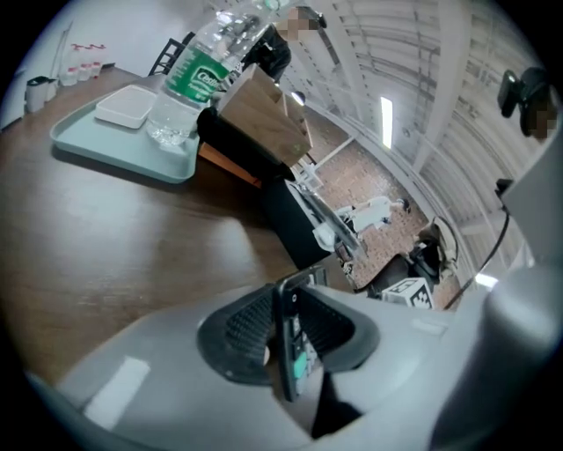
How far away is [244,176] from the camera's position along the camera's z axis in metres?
0.310

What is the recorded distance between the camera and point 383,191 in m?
2.882

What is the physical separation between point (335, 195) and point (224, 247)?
12.695 feet

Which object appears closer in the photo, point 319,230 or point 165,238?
point 165,238

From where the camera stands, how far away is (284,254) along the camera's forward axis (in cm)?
27.4

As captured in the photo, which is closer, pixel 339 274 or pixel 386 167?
pixel 339 274

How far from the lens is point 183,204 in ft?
0.524

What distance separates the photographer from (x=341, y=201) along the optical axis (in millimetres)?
3491

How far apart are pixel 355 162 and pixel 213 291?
168.54 inches

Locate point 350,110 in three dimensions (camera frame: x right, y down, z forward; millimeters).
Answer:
(2003, -3254, 2971)

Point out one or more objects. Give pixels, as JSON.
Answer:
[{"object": "calculator", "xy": [299, 358]}]

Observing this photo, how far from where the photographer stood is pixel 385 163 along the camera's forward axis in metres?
2.852

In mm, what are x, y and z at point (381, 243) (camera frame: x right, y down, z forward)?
(2409, 555, 2771)

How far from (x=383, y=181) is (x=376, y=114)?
5.644ft

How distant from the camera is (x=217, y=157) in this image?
0.825ft

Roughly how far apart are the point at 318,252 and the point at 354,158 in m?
4.175

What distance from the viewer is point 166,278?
0.101 meters

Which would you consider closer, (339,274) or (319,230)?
(319,230)
